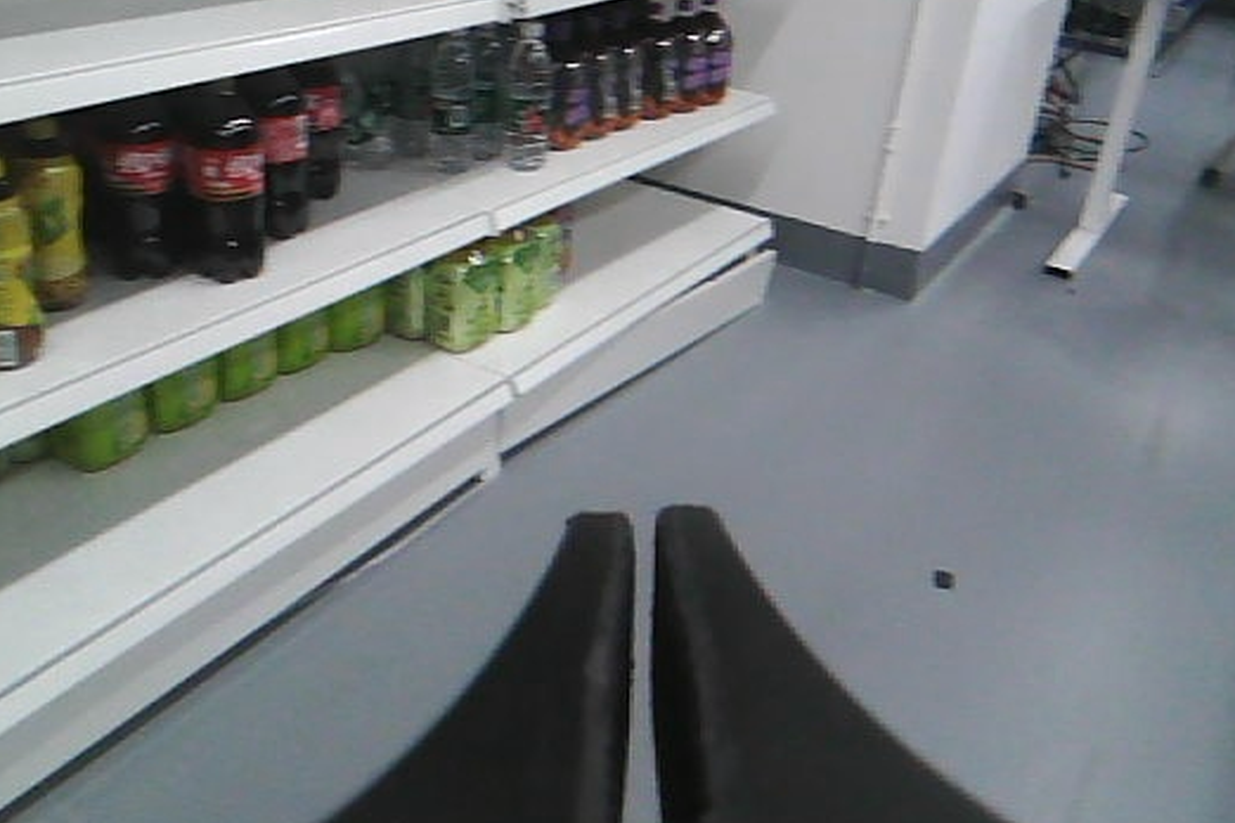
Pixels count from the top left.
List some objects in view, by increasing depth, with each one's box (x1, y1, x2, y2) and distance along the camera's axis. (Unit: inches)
- small dark bottle: [88, 97, 180, 279], 50.0 in
- small dark bottle: [175, 88, 265, 284], 50.9 in
- green snack package: [50, 393, 149, 473], 54.4 in
- small dark bottle: [237, 69, 310, 239], 55.2 in
- green snack package: [144, 357, 220, 433], 58.1 in
- small dark bottle: [293, 59, 345, 199], 60.3 in
- green snack package: [218, 331, 277, 402], 61.1 in
- green snack package: [277, 310, 331, 374], 64.2 in
- clear water bottle: [431, 31, 473, 173], 67.1 in
- green snack package: [326, 286, 386, 352], 67.2 in
- green snack package: [426, 248, 499, 352], 68.0 in
- clear water bottle: [504, 21, 551, 170], 68.6 in
- green snack package: [386, 267, 426, 341], 68.8 in
- clear water bottle: [471, 26, 506, 161], 68.9 in

